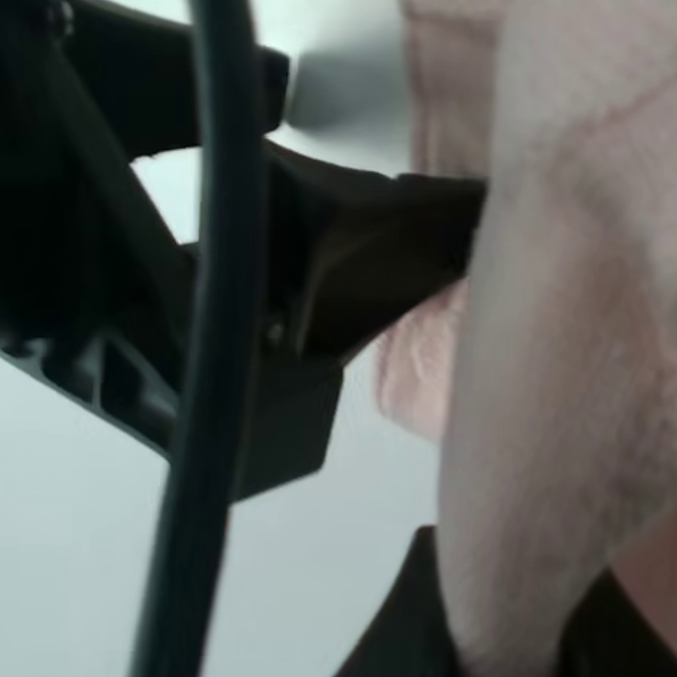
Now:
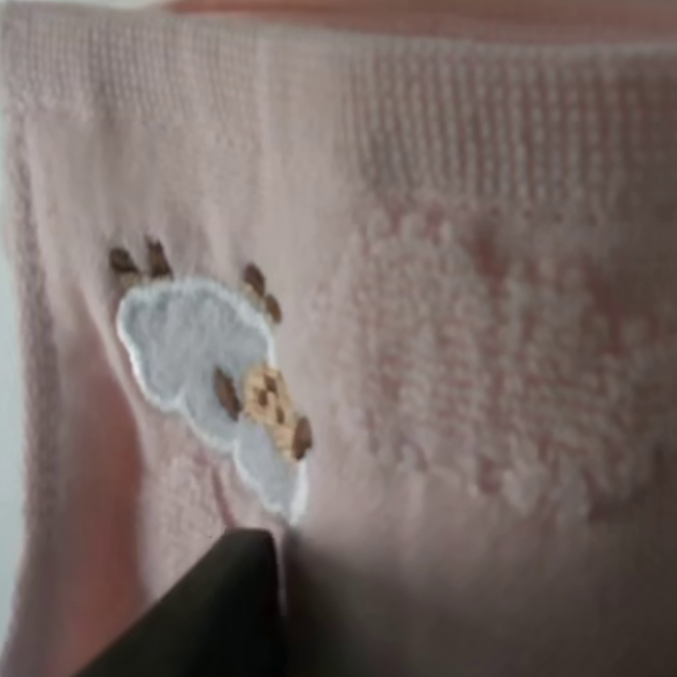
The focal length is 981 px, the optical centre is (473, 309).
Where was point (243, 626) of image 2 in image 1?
on the gripper
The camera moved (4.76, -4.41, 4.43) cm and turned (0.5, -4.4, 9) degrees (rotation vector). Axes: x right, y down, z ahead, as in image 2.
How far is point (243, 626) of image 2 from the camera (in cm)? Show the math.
Match in image 1: it moves with the camera, so can't triangulate
Depth by eye ≈ 10.1 cm
